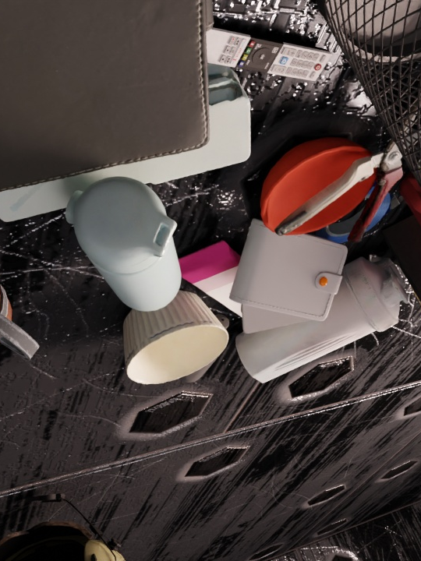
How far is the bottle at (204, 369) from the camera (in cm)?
86.4
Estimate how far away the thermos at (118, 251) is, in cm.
58.0
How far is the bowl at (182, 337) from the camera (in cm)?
78.3
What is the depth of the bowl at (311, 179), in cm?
68.3
